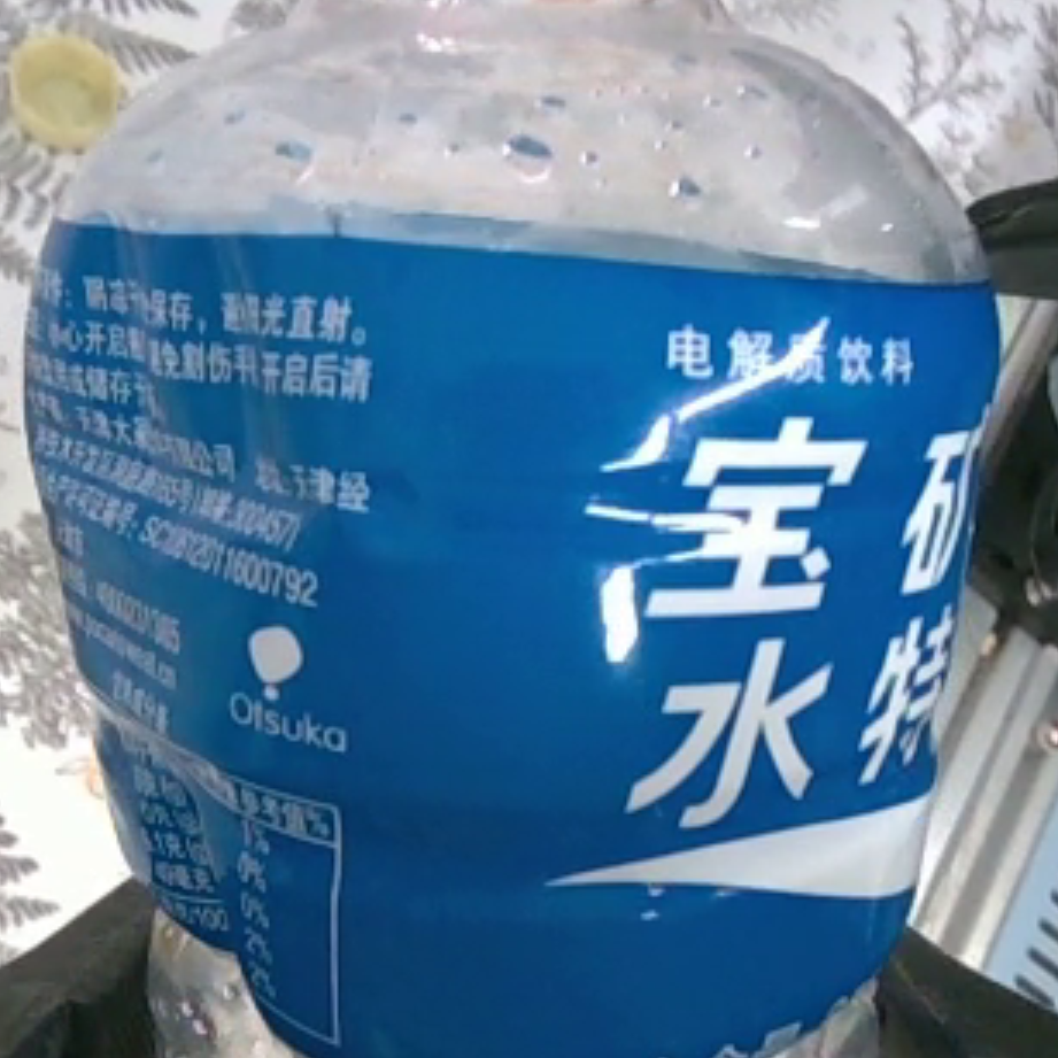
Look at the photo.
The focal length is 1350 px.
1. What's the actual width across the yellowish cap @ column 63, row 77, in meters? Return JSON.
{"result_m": 0.030}
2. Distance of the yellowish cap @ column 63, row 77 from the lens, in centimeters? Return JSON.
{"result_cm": 38.9}
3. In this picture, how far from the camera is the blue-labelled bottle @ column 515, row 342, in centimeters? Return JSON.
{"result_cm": 6.3}
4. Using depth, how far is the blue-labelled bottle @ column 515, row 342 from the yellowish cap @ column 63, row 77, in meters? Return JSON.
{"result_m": 0.388}
